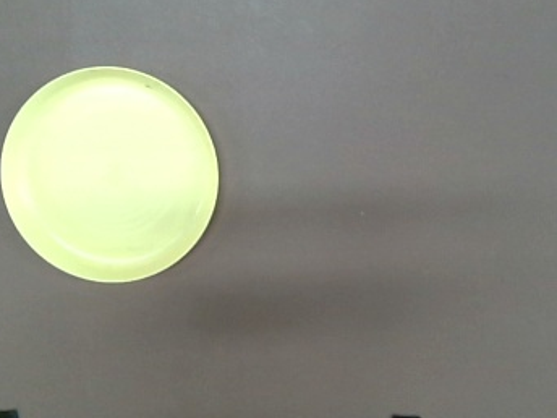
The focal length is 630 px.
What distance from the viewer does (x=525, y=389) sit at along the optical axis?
23.29 inches

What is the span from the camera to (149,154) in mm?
540

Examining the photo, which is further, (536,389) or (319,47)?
(536,389)

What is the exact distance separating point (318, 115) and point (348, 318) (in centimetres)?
18.5

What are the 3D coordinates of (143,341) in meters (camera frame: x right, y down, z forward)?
(-0.124, 0.121, 0.571)

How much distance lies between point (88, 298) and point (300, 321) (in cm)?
19.4

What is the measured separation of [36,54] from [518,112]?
42.0 centimetres

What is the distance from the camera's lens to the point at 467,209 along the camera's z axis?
56.4cm

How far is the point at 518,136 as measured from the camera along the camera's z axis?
21.86 inches

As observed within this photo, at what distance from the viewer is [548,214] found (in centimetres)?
56.7

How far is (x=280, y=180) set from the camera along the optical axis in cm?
55.3

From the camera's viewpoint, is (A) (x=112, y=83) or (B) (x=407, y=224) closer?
(A) (x=112, y=83)

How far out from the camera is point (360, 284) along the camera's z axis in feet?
1.871

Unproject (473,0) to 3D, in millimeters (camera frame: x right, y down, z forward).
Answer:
(165, -177, 535)

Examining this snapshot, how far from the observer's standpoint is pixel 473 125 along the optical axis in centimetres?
55.2

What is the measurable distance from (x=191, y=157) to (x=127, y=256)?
0.105 metres

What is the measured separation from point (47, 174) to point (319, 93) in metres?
0.247

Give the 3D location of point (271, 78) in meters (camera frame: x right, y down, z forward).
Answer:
(-0.007, -0.112, 0.538)

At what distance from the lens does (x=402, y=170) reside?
55.6 cm

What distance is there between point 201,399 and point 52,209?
0.220 metres

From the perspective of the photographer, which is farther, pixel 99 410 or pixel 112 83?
pixel 99 410
